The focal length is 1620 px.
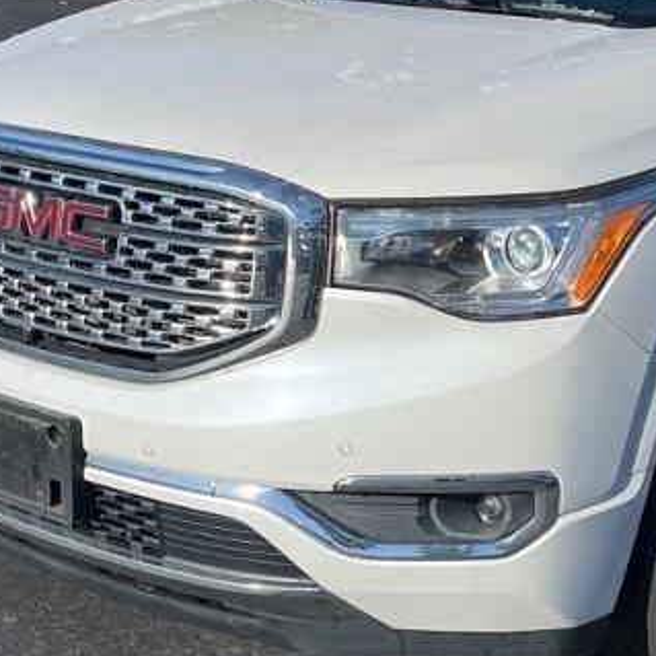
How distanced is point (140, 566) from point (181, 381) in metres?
0.36

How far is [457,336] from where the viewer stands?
2.78 m

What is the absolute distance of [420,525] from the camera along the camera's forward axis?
9.42ft

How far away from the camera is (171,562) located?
3008mm

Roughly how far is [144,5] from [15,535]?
5.09 feet

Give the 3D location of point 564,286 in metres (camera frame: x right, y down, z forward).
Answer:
(0.41, -0.07, 2.79)

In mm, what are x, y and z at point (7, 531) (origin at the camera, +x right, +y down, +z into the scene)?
(-611, 387, 3254)

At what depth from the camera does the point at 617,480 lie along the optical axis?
2894mm

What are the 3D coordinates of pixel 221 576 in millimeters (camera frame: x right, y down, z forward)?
(-185, 438, 2958)

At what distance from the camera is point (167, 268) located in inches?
115

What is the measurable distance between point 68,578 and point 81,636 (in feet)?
1.91

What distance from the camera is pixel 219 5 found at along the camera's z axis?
4128 millimetres

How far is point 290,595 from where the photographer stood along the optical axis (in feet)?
9.59

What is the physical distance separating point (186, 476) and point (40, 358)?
42 cm

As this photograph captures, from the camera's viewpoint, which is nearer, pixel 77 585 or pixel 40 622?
pixel 77 585

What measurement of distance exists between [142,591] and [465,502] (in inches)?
25.1

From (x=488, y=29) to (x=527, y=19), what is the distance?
0.59 feet

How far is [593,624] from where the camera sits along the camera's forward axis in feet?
9.80

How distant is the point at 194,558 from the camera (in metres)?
2.98
